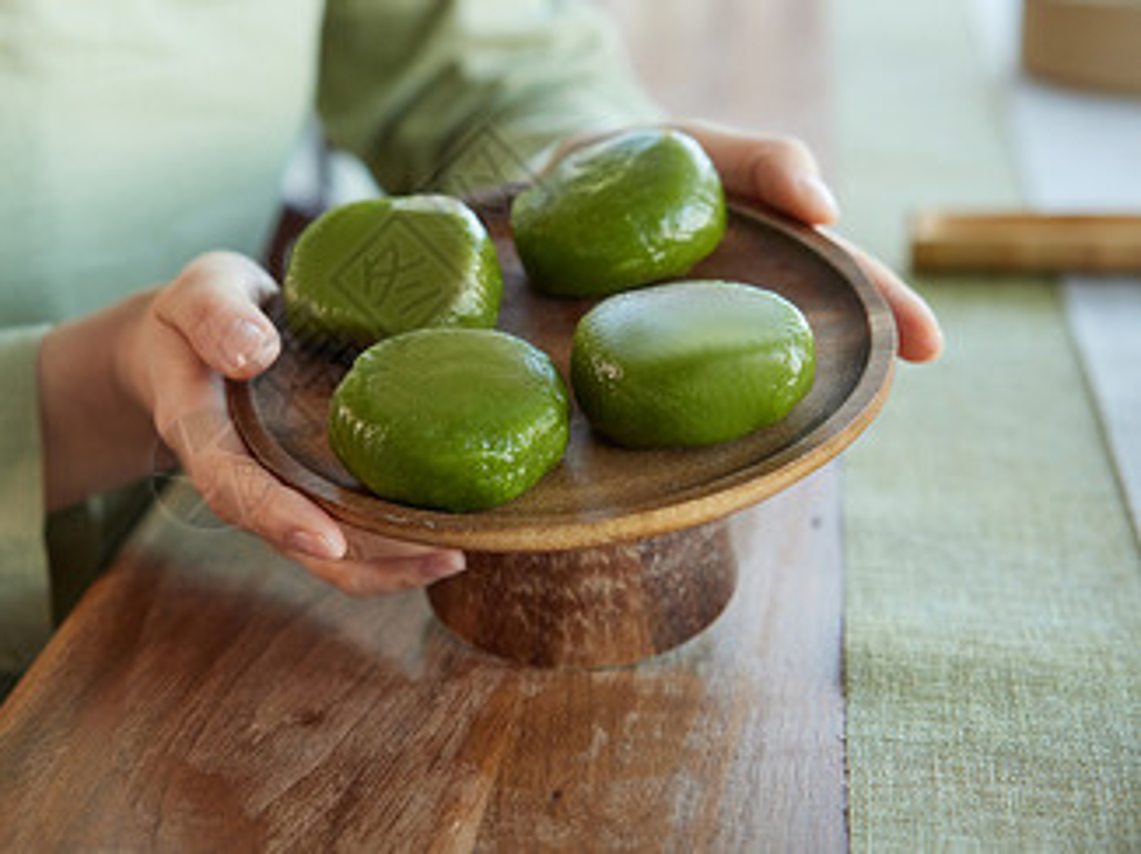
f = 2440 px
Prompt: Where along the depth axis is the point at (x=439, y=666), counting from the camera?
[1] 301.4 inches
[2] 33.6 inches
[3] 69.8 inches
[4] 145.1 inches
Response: [2] 33.6 inches

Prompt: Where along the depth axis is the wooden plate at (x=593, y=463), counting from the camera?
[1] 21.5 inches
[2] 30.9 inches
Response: [2] 30.9 inches

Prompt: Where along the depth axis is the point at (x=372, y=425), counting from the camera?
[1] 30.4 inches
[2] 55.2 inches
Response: [1] 30.4 inches

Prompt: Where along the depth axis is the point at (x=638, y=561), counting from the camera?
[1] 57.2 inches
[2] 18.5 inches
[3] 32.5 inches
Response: [3] 32.5 inches

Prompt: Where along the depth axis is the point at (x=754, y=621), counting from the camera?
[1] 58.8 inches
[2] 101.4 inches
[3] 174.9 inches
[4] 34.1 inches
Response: [4] 34.1 inches

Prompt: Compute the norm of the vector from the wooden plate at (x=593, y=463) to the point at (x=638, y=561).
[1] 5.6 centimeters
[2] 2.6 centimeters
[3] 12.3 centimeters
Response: [1] 5.6 centimeters

